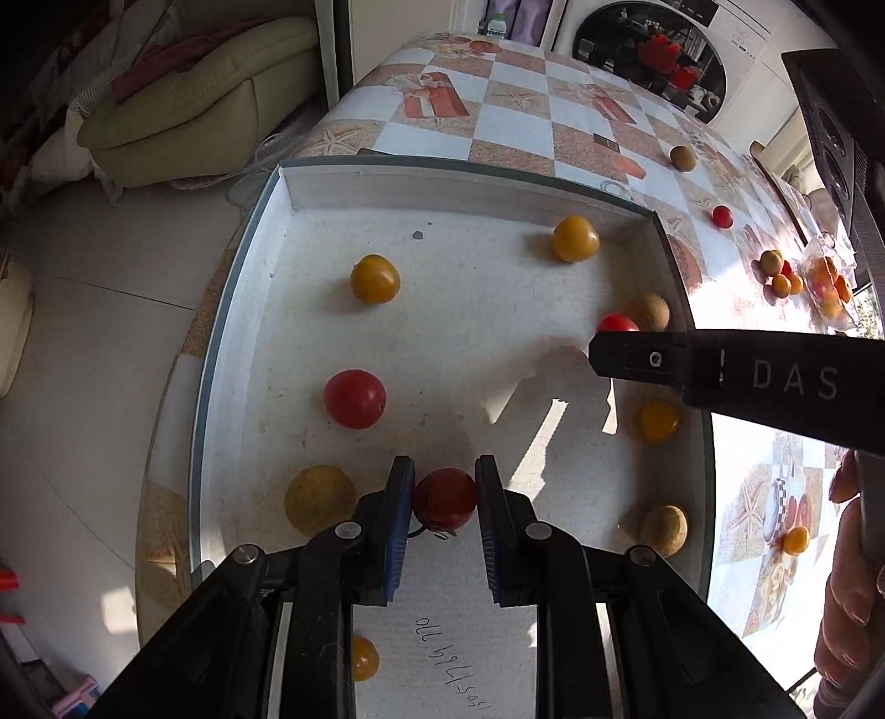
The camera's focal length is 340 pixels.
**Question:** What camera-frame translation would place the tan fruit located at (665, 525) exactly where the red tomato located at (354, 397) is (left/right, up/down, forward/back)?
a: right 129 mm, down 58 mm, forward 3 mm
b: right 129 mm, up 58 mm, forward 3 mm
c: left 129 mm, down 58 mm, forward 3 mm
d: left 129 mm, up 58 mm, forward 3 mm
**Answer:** d

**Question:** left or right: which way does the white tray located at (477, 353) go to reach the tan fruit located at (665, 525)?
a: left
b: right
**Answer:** b

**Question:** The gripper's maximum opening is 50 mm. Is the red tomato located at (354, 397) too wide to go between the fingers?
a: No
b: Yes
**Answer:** a

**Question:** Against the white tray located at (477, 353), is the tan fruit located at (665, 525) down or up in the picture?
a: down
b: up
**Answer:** a

